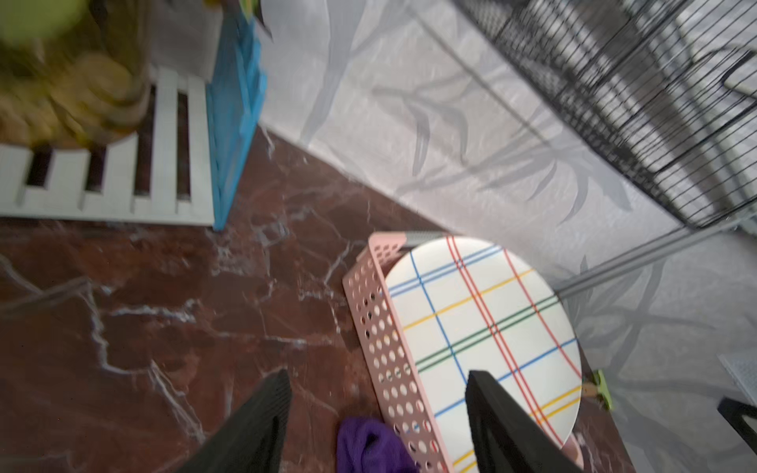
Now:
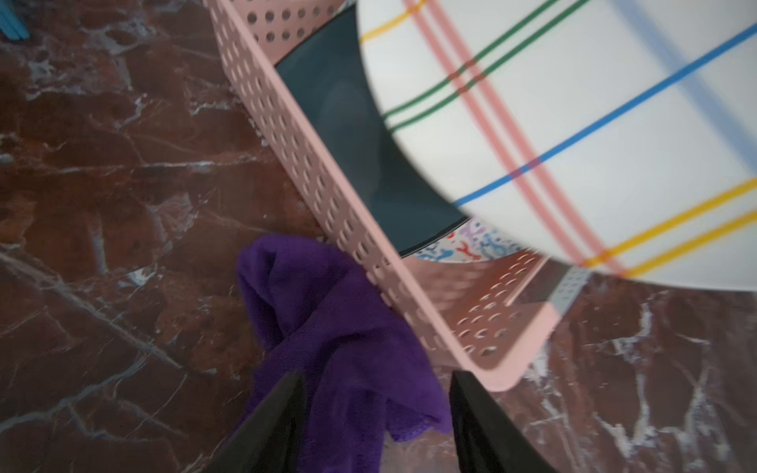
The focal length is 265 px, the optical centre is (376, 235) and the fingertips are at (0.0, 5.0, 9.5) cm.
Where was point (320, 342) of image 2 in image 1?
out of view
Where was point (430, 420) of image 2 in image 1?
out of view
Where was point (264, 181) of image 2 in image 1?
[334, 362]
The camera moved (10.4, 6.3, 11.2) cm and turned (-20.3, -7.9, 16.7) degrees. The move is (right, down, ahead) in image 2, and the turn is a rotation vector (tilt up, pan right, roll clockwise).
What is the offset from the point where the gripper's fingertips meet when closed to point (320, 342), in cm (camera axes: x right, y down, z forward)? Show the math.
In image 1: out of view, so can't triangulate
Estimated depth ~ 14.7 cm
Right of the camera ~ -3.1 cm
Down from the camera ~ 5.6 cm
From the fingertips = (right, down, depth) - fingertips = (-3.1, 5.6, 14.7) - (0.0, 5.0, 9.5) = (-3.1, 0.6, 5.2) cm
Between the fingers? no
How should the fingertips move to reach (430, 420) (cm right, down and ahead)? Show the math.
In image 1: out of view, so can't triangulate
Estimated depth ~ 15.5 cm
Right of the camera ~ 3.1 cm
Down from the camera ~ 10.2 cm
From the fingertips = (right, down, depth) - fingertips = (3.1, 10.2, 15.5) - (0.0, 5.0, 9.5) = (3.1, 5.2, 6.0) cm
Between the fingers? no
